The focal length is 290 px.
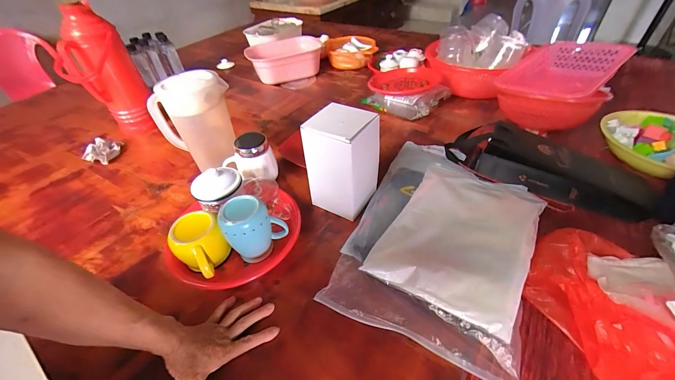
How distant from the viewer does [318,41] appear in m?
1.254

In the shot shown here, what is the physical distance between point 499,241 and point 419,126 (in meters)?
0.488

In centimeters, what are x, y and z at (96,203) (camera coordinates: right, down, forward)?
(-57.7, 3.2, 69.2)

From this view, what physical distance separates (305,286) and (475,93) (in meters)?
0.864

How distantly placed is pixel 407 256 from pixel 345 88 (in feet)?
2.762

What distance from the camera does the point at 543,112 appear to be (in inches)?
28.92

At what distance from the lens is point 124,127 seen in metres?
0.937

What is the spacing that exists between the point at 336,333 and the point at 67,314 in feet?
1.056

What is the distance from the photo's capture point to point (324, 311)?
1.532 feet

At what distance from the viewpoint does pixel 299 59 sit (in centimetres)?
110.6

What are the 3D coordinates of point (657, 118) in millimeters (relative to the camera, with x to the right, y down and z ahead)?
(788, -176, 714)

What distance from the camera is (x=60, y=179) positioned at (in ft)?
2.552

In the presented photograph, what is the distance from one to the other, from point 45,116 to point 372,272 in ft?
4.611

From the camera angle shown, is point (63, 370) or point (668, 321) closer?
point (668, 321)

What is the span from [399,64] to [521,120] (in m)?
0.577

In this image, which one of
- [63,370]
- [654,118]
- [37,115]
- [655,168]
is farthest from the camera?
[37,115]

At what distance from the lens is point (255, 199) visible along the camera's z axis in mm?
508

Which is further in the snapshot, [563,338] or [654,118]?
[654,118]

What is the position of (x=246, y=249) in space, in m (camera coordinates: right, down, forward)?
(-0.159, 0.103, 0.502)

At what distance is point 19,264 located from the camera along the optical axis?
247mm

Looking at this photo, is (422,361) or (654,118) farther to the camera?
(654,118)

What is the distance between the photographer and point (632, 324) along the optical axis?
37.8 centimetres

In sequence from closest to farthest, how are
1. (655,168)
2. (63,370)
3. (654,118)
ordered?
(63,370)
(655,168)
(654,118)
